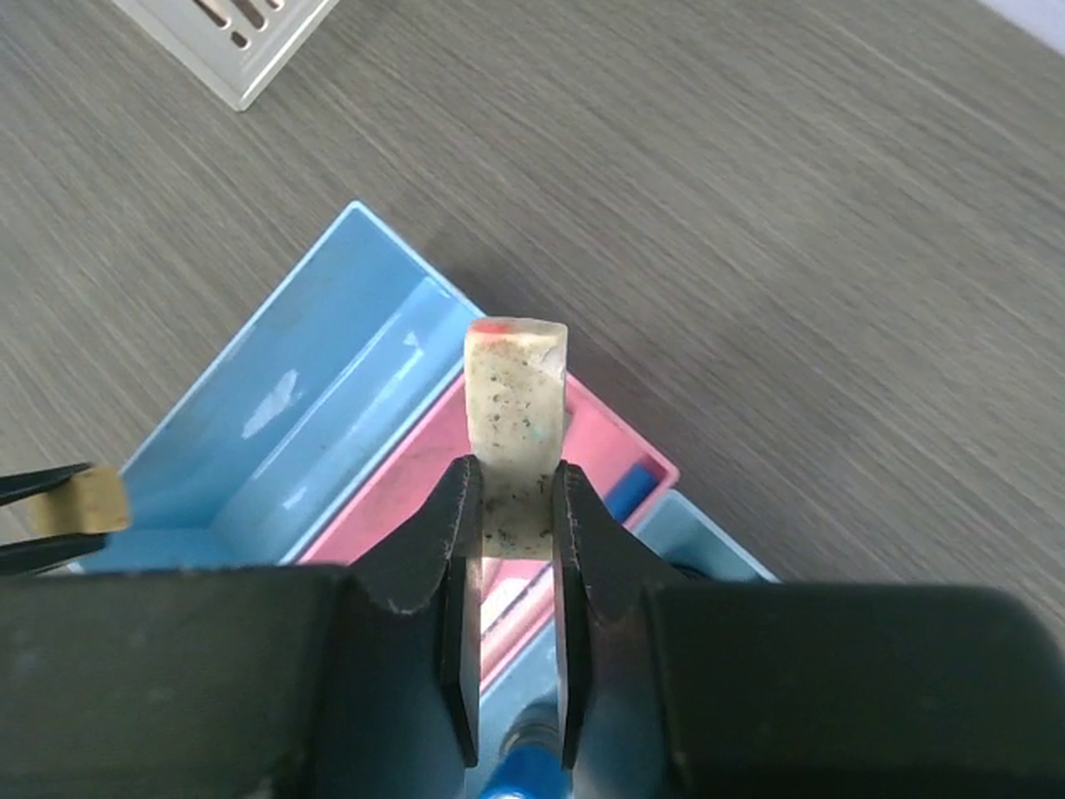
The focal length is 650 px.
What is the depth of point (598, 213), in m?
0.289
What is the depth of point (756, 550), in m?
0.261
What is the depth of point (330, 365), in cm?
28.9
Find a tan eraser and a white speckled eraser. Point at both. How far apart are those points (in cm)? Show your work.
Tan eraser: at (87, 503), depth ≈ 20.3 cm
White speckled eraser: at (516, 357), depth ≈ 12.7 cm
Gap in the image plane ≈ 14.3 cm
Depth gap = 20.3 - 12.7 = 7.6 cm
Distance = √(gap in the image plane² + depth gap²) = √(14.3² + 7.6²) = 16.2 cm
